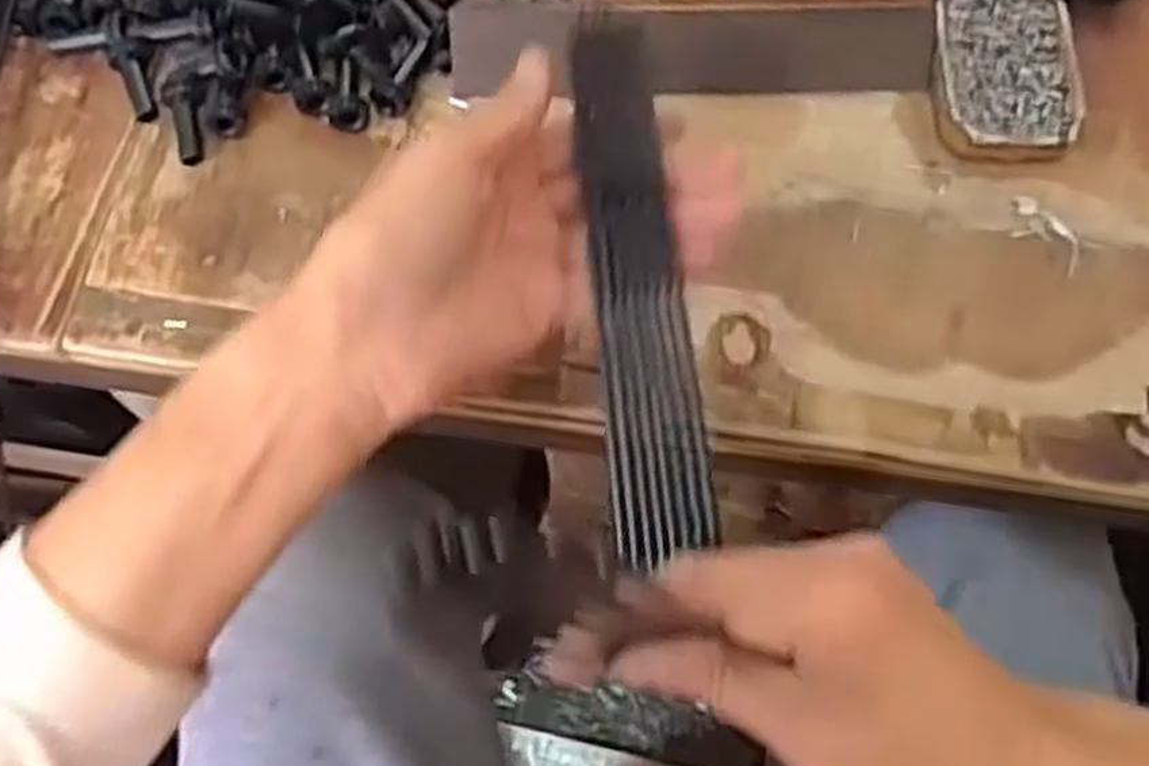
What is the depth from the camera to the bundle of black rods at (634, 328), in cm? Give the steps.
Edges: (612, 18), (669, 561)
Actual size across the line of sight ~ 18.7 cm
Apparent size = sqrt((669 - 612)**2 + (561 - 18)**2) = 546 px
Focal length ~ 1070 px
Distance from the camera = focal length * actual size / apparent size = 1070 * 18.7 / 546 = 36.6 cm
